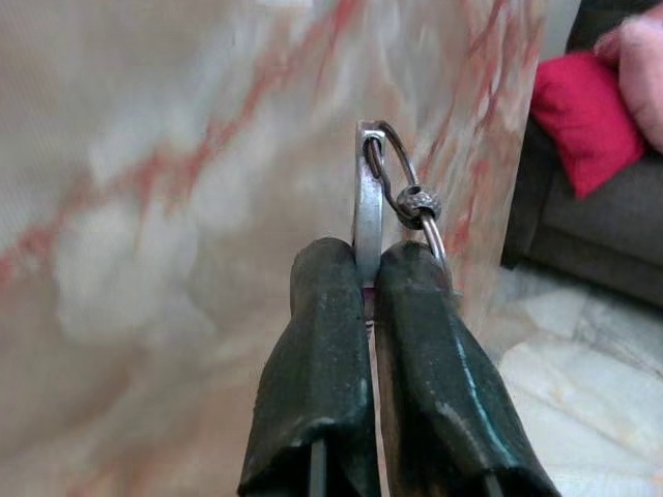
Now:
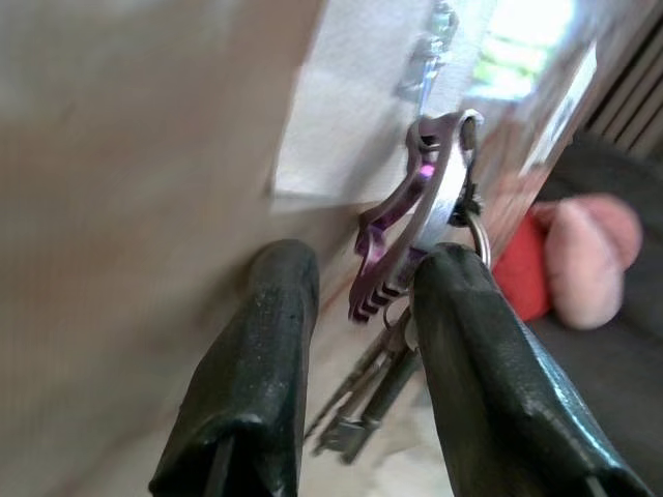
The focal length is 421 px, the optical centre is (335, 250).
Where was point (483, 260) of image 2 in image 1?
on the gripper
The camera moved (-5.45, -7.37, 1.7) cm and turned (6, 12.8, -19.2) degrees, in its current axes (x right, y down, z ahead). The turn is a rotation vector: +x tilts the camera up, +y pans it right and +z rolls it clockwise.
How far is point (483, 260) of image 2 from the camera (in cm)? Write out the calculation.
Same point in image 1: it moves with the camera, so can't triangulate
Depth by eye ≈ 9.0 cm
